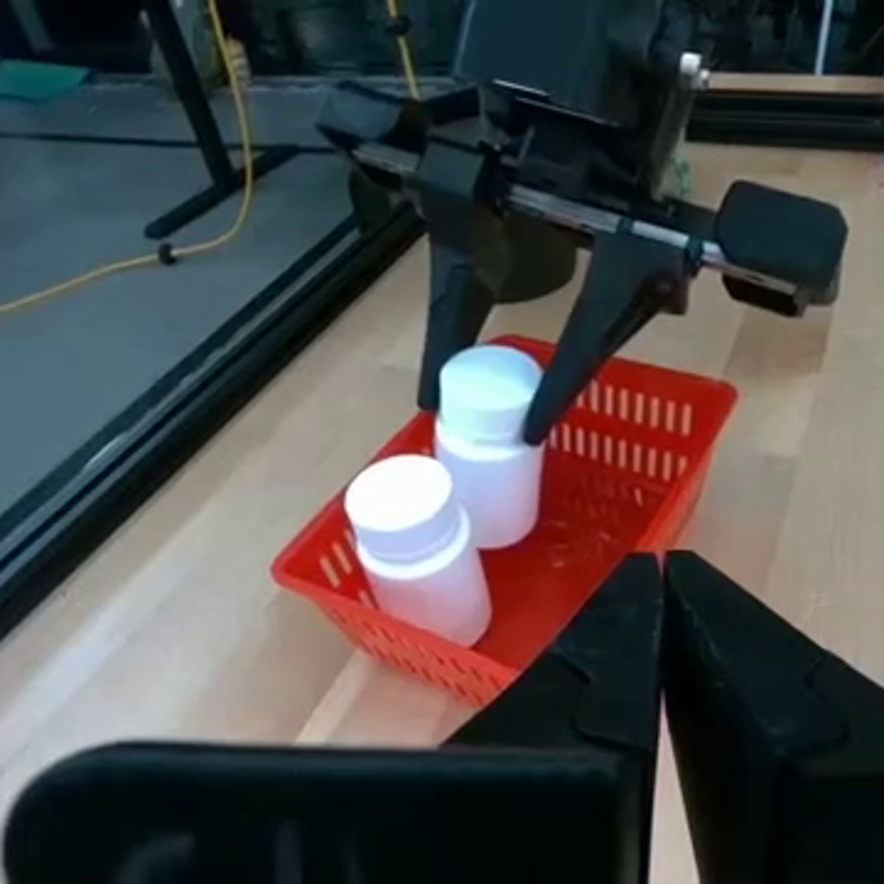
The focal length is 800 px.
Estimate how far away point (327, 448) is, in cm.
39.4
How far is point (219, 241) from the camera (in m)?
2.511
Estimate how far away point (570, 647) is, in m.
0.076
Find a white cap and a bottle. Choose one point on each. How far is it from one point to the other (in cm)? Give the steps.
White cap: at (492, 372), depth ≈ 27.6 cm
Bottle: at (421, 563), depth ≈ 26.0 cm
Gap in the image plane ≈ 6.8 cm
Depth gap = 27.6 - 26.0 = 1.6 cm
Total distance = √(gap in the image plane² + depth gap²) = √(6.8² + 1.6²) = 7.0 cm
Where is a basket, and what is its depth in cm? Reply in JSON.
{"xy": [629, 450], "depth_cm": 34.5}
